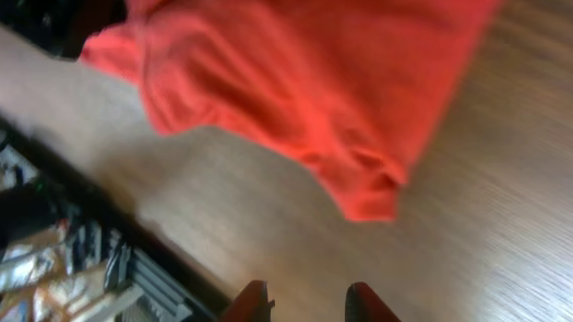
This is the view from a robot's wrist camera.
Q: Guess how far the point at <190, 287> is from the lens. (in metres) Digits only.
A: 0.378
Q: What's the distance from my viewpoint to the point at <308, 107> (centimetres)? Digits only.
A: 23.8
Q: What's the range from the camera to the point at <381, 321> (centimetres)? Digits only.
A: 6.7
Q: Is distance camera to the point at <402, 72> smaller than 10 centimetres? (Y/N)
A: N
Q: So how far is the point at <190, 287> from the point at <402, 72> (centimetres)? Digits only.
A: 30.6
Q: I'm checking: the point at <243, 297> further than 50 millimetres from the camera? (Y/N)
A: Y
